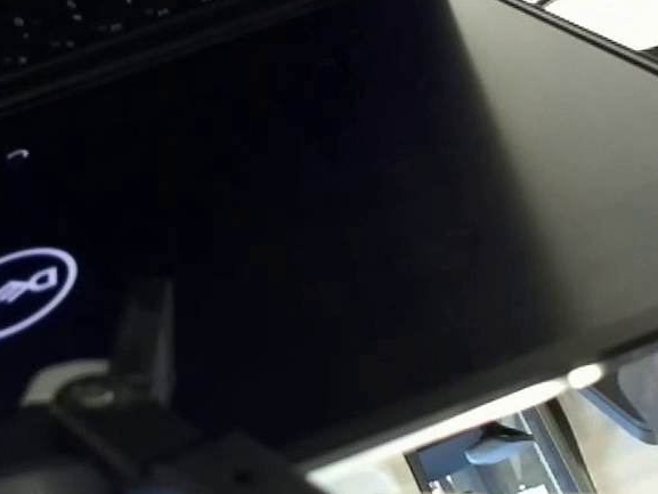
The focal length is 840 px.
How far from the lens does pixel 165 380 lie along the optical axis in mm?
140

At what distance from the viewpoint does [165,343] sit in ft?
0.465

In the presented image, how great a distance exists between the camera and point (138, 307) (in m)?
0.140

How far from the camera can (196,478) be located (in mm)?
90

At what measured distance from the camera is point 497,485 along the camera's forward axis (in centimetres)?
182.6

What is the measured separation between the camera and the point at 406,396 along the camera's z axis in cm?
14.9

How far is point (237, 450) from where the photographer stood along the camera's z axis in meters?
0.096

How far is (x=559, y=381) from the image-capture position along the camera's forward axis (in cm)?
14.8
